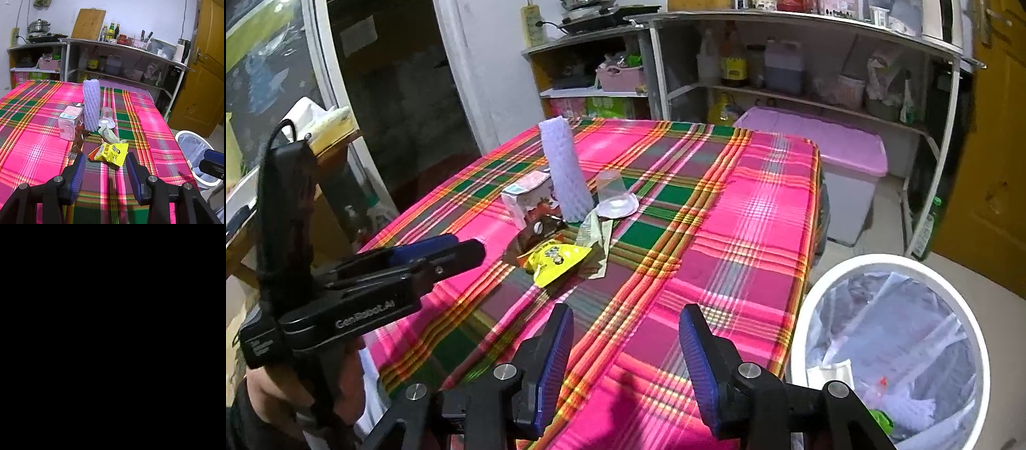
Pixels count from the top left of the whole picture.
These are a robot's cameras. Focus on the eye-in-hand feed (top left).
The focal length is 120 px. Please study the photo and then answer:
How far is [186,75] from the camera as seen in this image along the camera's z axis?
1019 millimetres

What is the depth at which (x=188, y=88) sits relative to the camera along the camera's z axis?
3.498 feet

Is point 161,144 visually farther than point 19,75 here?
No

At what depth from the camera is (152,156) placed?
0.763ft

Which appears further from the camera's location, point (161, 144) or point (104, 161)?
point (161, 144)

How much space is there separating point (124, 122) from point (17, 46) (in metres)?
1.309

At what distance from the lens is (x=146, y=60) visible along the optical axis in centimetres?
127.6

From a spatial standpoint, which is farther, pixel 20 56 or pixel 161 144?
pixel 20 56

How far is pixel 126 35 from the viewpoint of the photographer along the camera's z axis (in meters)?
1.155

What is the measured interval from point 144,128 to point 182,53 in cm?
88.8

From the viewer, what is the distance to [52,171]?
16.1 centimetres

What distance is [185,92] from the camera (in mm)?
1089

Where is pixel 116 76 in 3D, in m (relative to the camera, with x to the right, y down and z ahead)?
(0.047, -0.368, 1.227)

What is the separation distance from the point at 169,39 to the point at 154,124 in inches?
52.11

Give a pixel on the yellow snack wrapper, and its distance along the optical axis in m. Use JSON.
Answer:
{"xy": [113, 152], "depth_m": 0.187}

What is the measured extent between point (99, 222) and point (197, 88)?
54.54 inches

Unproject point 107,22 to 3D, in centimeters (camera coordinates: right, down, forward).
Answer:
(-4.1, -101.4, 109.5)

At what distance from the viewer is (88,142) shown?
0.235 meters
